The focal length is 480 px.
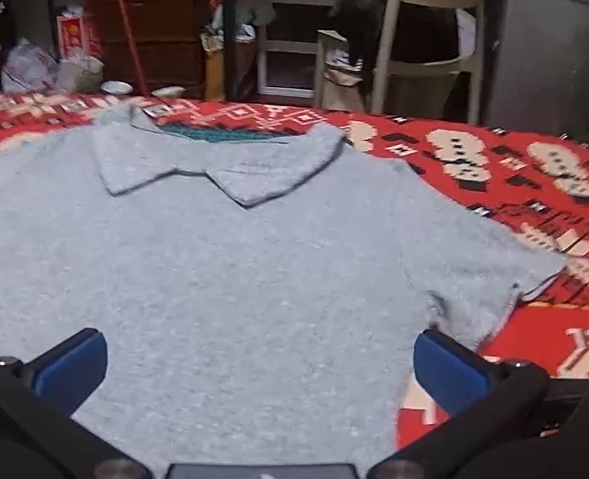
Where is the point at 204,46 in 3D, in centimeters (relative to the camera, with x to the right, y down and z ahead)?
(-34.2, -74.9, 173.4)

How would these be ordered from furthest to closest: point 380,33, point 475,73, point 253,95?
point 253,95
point 475,73
point 380,33

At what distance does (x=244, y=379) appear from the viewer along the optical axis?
252mm

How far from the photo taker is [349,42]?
3.506 ft

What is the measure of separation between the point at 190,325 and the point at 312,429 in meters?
0.100

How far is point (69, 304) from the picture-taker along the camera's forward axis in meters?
0.289

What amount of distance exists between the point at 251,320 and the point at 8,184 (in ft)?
0.962

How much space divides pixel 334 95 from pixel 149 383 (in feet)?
5.382

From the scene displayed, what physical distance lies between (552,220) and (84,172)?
44.2 cm

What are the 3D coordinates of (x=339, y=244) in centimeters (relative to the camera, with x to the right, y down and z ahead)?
(3.2, 0.4, 34.9)

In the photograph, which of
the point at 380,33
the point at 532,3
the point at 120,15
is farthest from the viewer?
the point at 120,15

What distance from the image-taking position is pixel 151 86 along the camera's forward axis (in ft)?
5.977

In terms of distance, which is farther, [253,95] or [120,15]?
[253,95]

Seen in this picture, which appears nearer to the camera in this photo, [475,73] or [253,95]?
[475,73]

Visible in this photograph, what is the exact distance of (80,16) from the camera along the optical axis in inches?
71.34

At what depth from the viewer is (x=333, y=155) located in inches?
18.14

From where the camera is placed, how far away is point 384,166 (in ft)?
1.471

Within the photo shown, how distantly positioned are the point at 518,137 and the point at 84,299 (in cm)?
51.7

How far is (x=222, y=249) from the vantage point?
1.116ft

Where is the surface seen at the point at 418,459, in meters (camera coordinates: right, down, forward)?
(0.018, 0.031, 0.061)

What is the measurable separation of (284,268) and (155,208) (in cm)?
12.6

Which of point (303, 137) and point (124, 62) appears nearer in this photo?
point (303, 137)

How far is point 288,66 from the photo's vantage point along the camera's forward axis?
76.83 inches
